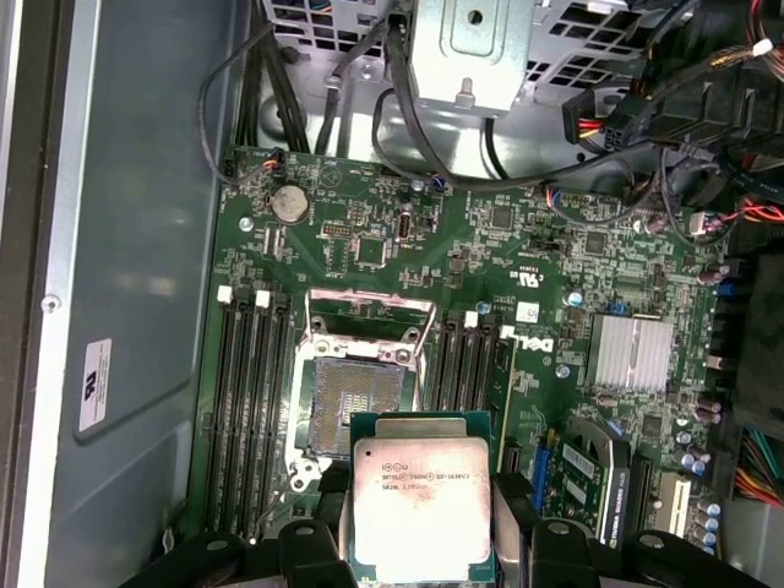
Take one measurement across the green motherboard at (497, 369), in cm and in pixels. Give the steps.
Actual span ≈ 29.9 cm
Endpoints: (205, 339), (700, 391)
Apparent span = √((700 - 205)² + (391 - 339)²) = 498 px
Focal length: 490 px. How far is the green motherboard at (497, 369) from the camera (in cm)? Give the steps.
Distance from the camera = focal length · actual span / apparent span = 490 · 29.9 / 498 = 29.4 cm
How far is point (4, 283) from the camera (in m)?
0.126
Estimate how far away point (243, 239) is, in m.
0.276
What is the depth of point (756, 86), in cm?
21.8
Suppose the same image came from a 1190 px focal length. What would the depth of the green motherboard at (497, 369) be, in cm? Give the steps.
Distance from the camera = focal length · actual span / apparent span = 1190 · 29.9 / 498 = 71.4 cm
